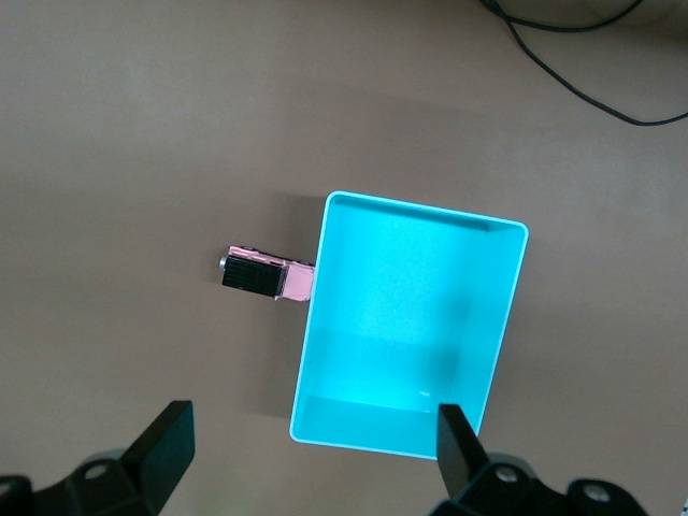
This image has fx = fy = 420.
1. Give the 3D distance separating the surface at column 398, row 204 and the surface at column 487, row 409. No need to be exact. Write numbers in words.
thirty-seven centimetres
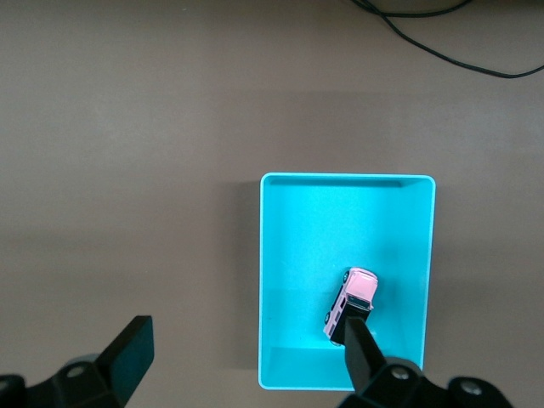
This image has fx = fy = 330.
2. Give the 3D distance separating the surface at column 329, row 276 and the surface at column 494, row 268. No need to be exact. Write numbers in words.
twenty-nine centimetres
